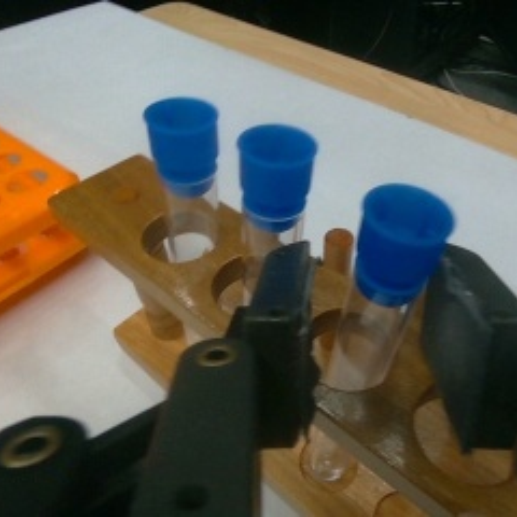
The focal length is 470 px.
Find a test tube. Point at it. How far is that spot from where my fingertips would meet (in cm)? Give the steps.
Where the fingertips would meet: pixel (359, 285), depth ≈ 11.2 cm
Test tube: pixel (276, 147), depth ≈ 9.9 cm
Ahead = object depth − fingertip depth = 9.9 − 11.2 = -1.3 cm
Right of the fingertips ≈ -1.8 cm
Down from the fingertips ≈ -3.0 cm
Distance = √(ahead² + right² + down²) = √((-1.3)² + (-1.8)² + (-3.0)²) = 3.7 cm
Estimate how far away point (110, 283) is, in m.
0.23
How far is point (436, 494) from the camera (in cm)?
8.7
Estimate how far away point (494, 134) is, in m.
0.38
